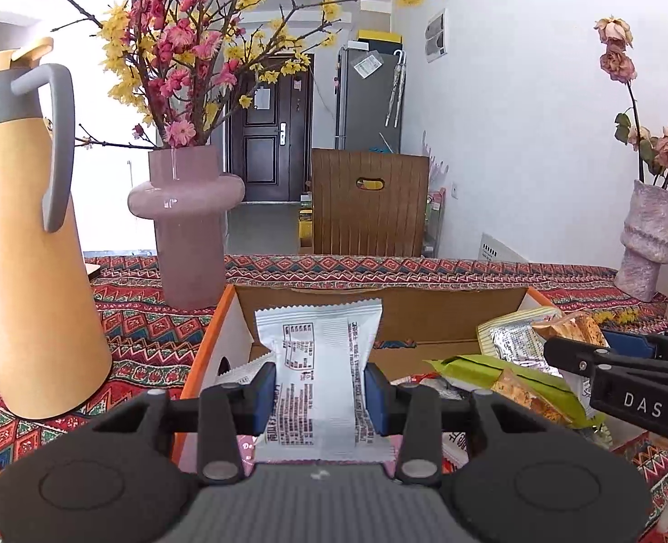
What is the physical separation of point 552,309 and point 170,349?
392 mm

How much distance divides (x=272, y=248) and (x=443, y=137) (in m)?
1.69

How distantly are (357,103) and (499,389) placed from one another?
2958 millimetres

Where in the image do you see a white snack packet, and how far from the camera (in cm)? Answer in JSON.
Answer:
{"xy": [321, 361], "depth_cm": 14.8}

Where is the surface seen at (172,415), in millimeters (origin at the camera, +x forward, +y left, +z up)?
(84, 47, -41)

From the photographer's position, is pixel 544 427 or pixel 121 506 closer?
pixel 121 506

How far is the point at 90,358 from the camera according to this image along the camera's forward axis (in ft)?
0.79

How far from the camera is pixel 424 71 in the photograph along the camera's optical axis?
2.13 metres

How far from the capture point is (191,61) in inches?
10.56

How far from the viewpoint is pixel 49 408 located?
197 millimetres

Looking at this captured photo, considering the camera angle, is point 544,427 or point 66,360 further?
point 66,360

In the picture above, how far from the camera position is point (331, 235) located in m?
1.14

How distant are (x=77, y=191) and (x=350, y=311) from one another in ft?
9.56

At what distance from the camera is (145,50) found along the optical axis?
22.2 centimetres

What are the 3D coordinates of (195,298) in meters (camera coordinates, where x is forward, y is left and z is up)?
(0.402, 0.174, -0.033)

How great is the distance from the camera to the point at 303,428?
126 millimetres

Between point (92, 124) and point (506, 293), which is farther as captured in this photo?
point (92, 124)

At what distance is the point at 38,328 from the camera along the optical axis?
186mm
